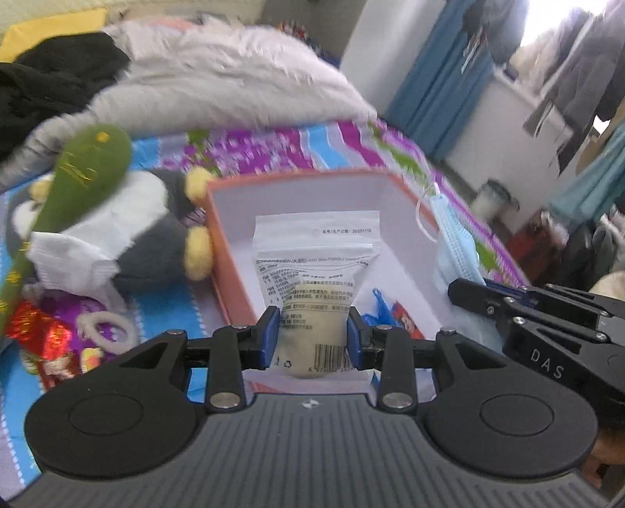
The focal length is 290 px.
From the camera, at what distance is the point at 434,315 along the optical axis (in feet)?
1.447

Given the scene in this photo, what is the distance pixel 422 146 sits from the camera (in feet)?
6.976

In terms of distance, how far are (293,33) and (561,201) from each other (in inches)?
70.86

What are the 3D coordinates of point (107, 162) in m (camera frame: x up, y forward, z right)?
(0.091, 0.256, -0.226)

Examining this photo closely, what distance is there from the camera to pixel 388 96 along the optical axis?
2.116 metres

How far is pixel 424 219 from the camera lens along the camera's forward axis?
16.89 inches

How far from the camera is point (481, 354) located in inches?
3.01

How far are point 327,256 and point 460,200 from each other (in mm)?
725

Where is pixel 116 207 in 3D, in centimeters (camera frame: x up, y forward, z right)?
(4.2, 26.6, -21.4)

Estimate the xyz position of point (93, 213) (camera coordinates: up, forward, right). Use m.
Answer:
(0.035, 0.253, -0.239)

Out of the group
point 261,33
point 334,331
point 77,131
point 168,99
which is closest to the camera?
point 334,331

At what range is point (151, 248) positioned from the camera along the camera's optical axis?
272mm

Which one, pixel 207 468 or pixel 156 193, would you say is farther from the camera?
pixel 156 193

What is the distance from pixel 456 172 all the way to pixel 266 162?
209.5 centimetres

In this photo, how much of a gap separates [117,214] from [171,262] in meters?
0.082

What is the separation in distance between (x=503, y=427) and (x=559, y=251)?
1.718 m

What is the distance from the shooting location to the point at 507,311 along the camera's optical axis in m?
0.129

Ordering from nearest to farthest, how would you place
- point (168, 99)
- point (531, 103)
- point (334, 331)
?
point (334, 331), point (168, 99), point (531, 103)

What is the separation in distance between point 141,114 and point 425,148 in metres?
2.154

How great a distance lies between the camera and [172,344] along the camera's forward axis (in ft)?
0.270

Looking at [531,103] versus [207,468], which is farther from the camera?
[531,103]

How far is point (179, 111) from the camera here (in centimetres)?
46.9
